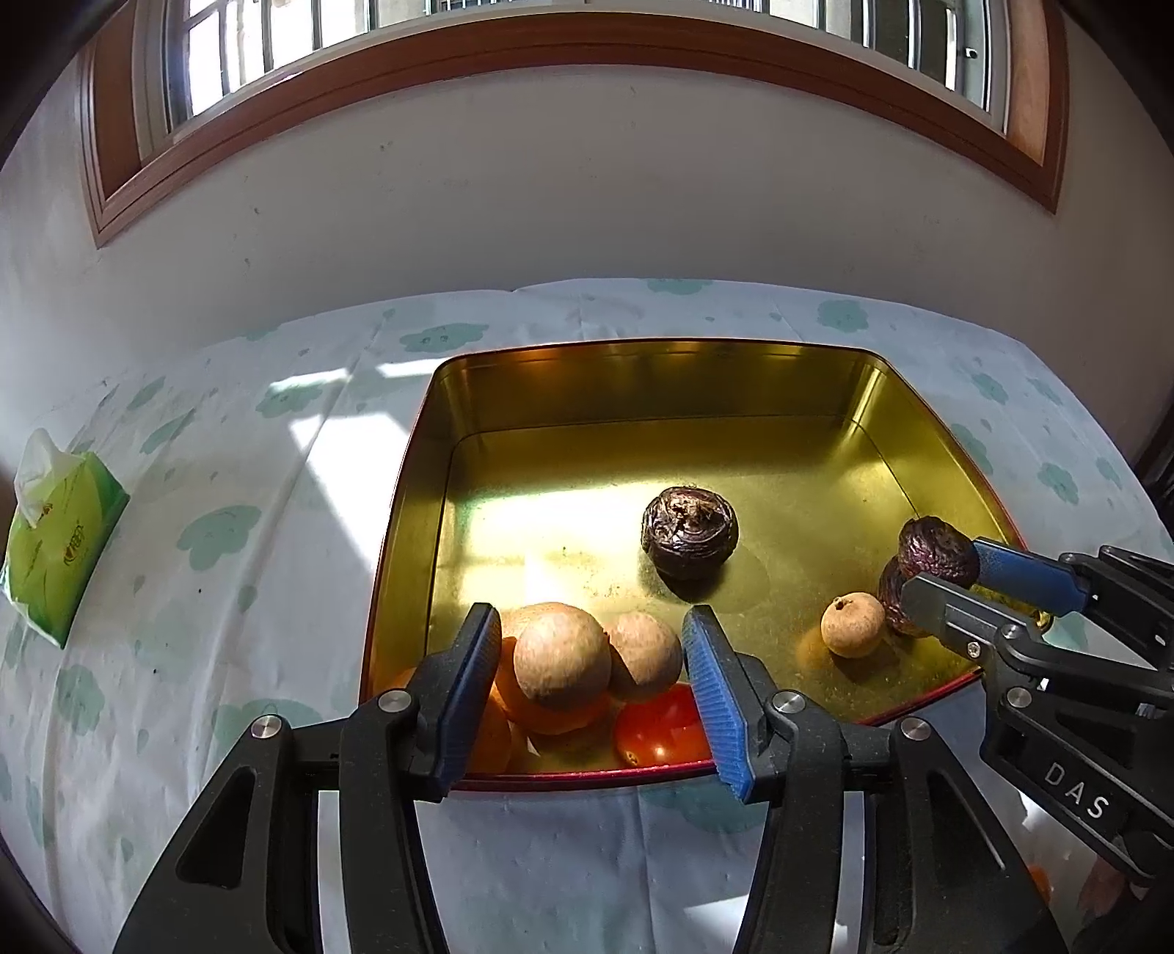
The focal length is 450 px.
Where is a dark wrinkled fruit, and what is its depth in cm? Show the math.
Location: (690, 525)
Edge pixels: (641, 533), (737, 533)
Size in pixels = 737 − 641 = 96 px
Real size ≈ 3.6 cm
Depth = focal length × real size / size in pixels = 450 × 3.6 / 96 = 16.9 cm
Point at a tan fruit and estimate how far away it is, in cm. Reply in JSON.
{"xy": [646, 650], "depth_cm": 11.0}
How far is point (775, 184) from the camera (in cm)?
39.3
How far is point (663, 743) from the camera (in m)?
0.110
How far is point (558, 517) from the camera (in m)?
0.196
